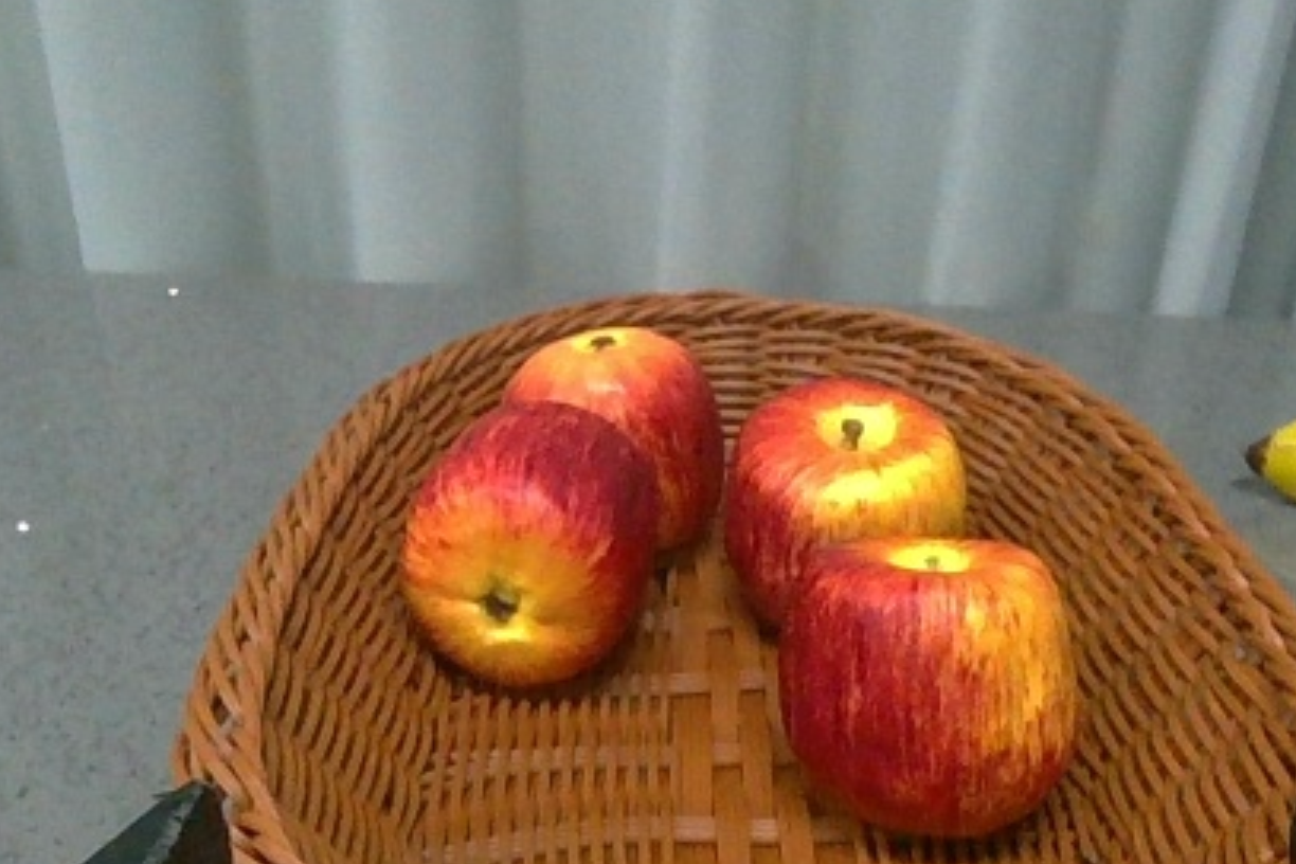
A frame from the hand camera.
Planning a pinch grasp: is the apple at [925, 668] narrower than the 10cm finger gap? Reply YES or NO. YES
